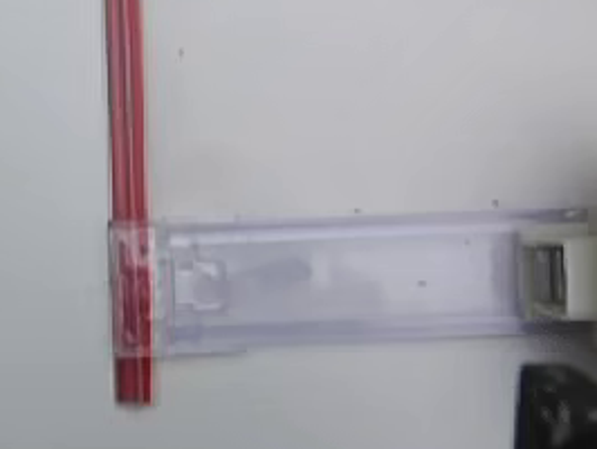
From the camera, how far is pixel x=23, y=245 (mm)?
311
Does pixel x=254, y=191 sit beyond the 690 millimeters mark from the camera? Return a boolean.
False
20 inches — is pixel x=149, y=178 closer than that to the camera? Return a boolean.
True
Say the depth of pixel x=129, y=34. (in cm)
31.1
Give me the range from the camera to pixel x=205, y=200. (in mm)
312
